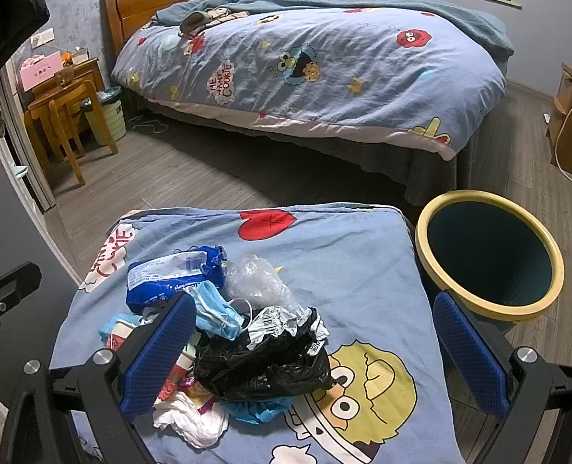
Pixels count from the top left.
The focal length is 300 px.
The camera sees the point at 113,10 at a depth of 131 cm.
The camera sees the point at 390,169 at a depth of 67 cm.
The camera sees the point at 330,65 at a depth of 64 cm.
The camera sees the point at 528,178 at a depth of 90 cm.
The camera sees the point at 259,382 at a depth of 25 cm.
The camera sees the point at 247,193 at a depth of 94 cm.
